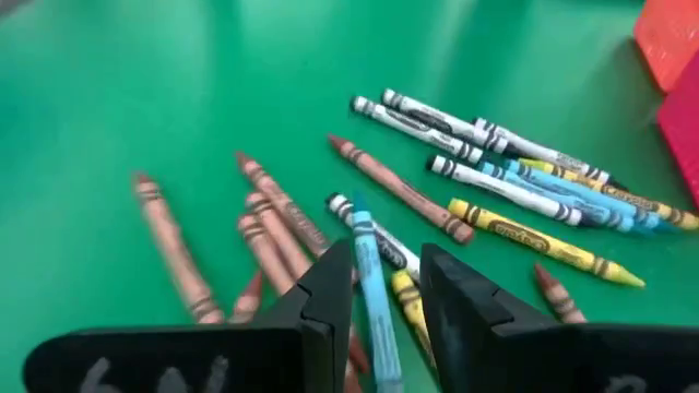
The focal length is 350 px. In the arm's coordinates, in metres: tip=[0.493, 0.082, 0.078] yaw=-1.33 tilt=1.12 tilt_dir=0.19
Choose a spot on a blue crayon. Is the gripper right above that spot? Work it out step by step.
Blue crayon: at (371, 294)
Where the gripper would land: (370, 308)
Offset right in the picture ≈ 0.000 m
Offset up in the picture ≈ 0.006 m
Picture right, in the arm's axes = (cos(yaw), sin(yaw)) = (cos(-1.33), sin(-1.33)) = (0.238, -0.971)
Picture up, in the arm's axes = (-sin(yaw), cos(yaw)) = (0.971, 0.238)
Move = offset right × picture right + offset up × picture up = 0.000 × (0.238, -0.971) + 0.006 × (0.971, 0.238) = (0.006, 0.001) m
Goal = tip + move = (0.493, 0.082) + (0.006, 0.001) = (0.499, 0.083) m
Distance to move = √(0.006² + 0.001²) = 0.006 m
Lined up (within 0.02 m)? 0.006 < 0.02, so yes
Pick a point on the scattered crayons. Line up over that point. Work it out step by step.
Scattered crayons: at (493, 187)
Where the gripper would land: (370, 308)
Offset right in the picture ≈ 0.065 m
Offset up in the picture ≈ 0.067 m
Picture right, in the arm's axes = (cos(yaw), sin(yaw)) = (cos(-1.33), sin(-1.33)) = (0.238, -0.971)
Picture up, in the arm's axes = (-sin(yaw), cos(yaw)) = (0.971, 0.238)
Move = offset right × picture right + offset up × picture up = 0.065 × (0.238, -0.971) + 0.067 × (0.971, 0.238) = (0.081, -0.047) m
Goal = tip + move = (0.493, 0.082) + (0.081, -0.047) = (0.574, 0.035) m
Distance to move = √(0.081² + (-0.047)²) = 0.094 m
Lined up before the move (within 0.02 m)? 0.094 ≥ 0.02, so no
